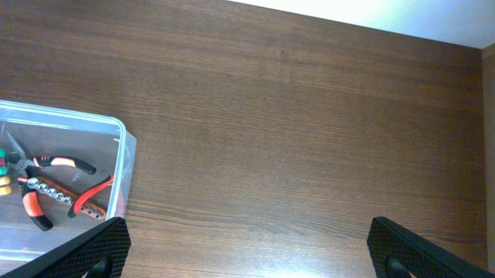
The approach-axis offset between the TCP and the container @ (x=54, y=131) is 30.1 centimetres.
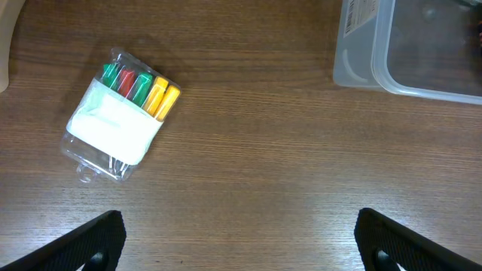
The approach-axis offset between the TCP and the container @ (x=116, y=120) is 12.8 centimetres.
